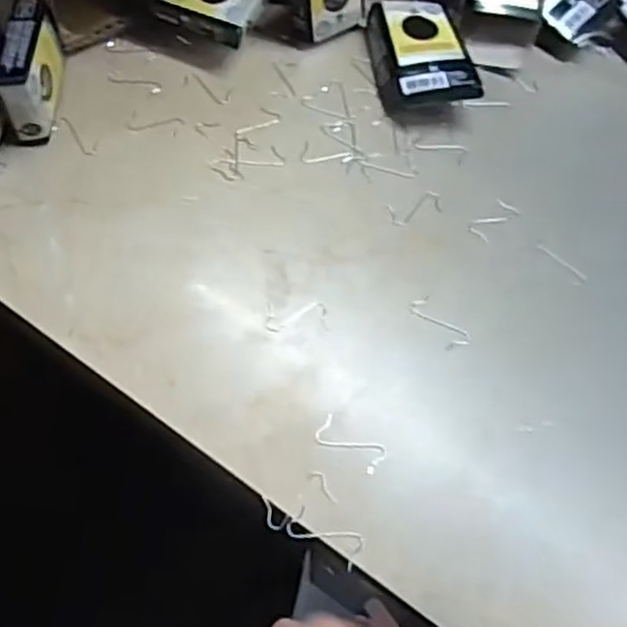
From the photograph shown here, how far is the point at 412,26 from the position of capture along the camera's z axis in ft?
1.64

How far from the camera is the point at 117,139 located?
17.48 inches

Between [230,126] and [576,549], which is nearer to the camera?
[576,549]

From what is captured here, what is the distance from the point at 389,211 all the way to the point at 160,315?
15.8cm

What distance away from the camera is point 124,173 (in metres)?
0.44

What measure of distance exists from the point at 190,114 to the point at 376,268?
0.526 feet

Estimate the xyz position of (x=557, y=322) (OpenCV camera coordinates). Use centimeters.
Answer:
(14.0, 0.4, 44.1)

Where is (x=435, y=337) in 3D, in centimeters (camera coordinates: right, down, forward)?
(6.7, 1.2, 41.7)

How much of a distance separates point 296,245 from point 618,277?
19.8 centimetres

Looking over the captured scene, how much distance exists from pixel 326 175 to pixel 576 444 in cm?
20.8

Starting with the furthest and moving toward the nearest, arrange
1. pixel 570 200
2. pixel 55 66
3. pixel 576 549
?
pixel 570 200
pixel 55 66
pixel 576 549

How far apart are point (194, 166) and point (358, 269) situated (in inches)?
4.82

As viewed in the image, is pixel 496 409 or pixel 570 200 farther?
pixel 570 200

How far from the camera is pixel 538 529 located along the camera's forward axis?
1.250 ft

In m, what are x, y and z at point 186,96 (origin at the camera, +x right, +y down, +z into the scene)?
(-0.086, -0.147, 0.470)

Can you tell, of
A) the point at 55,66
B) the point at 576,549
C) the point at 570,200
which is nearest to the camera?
the point at 576,549

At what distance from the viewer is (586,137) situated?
1.673 ft

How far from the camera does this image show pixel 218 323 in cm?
40.0

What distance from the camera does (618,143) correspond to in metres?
0.51

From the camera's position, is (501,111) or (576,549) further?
(501,111)

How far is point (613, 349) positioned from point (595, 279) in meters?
0.05

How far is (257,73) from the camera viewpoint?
49.0 cm

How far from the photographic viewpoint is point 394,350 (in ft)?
1.35
